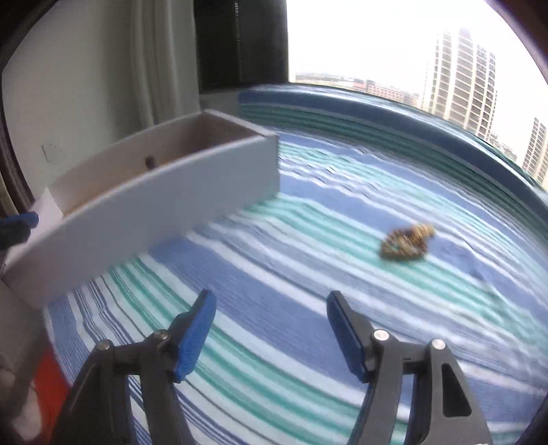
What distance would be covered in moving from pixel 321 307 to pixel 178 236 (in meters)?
0.19

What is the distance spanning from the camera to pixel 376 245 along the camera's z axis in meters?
0.25

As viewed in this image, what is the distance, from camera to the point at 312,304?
20.1 cm

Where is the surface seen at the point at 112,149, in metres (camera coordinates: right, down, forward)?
(-0.362, -0.189, 0.341)

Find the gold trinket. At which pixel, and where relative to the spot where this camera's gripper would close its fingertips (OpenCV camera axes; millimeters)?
(406, 241), offset (179, -25, 119)

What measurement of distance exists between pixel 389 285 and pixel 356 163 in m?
0.29

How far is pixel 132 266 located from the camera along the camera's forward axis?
230mm

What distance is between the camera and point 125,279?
21.6 centimetres

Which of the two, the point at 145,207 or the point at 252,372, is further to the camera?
the point at 145,207

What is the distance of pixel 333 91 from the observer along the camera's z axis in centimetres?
50.6

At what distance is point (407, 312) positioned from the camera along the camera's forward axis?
185 millimetres

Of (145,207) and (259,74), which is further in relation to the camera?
(259,74)

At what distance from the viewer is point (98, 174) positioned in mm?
348

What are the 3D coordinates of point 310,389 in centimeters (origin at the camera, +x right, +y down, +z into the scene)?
(3.1, 13.2, 14.2)

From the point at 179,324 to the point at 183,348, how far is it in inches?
0.52

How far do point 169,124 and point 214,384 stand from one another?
1.622 feet

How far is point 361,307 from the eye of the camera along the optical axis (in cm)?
19.5

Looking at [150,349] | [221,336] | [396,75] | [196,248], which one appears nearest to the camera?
[150,349]
